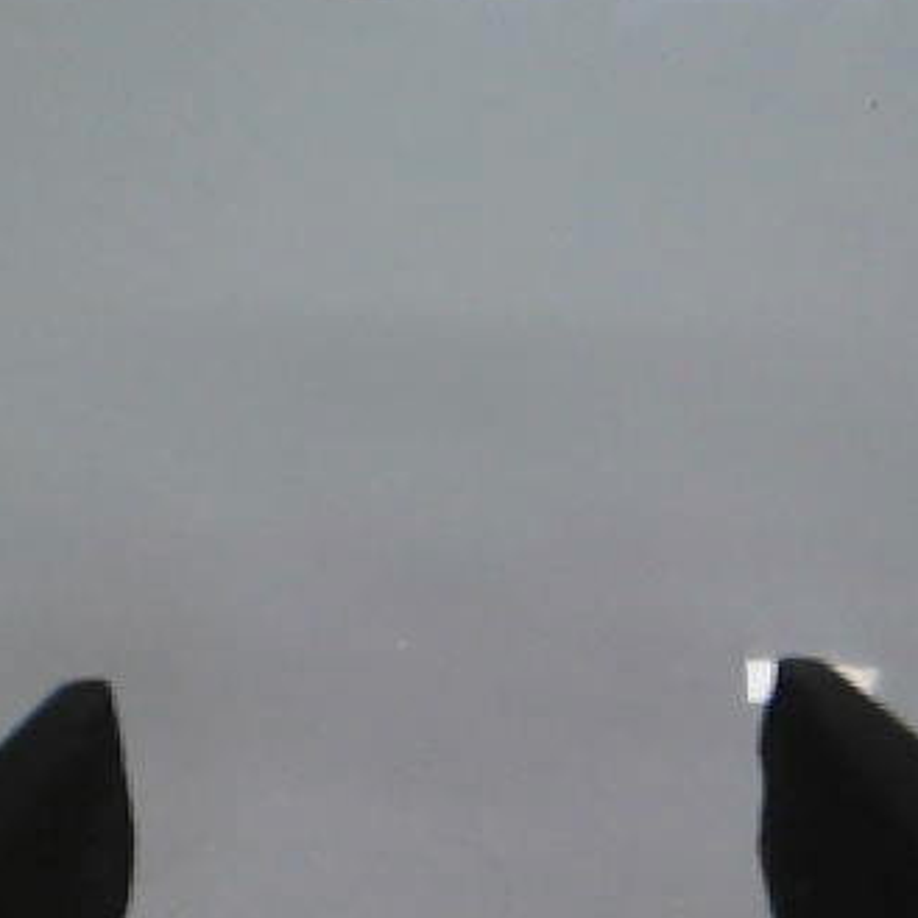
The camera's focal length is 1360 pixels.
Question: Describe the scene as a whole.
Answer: The view is mostly a plain, smooth grey surface. Two dark tapered shapes rise from the lower corners, and a small bright white patch shows around the tip of the one on the right.

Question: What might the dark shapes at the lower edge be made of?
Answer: Possibly black plastic or rubber

Question: Am I, at my fingertips, closer than 27 cm to the point at column 439, row 316?
Answer: Yes

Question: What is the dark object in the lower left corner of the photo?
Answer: It looks like a black, tapered gripper finger.

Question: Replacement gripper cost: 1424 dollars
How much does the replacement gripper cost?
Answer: 1424 dollars

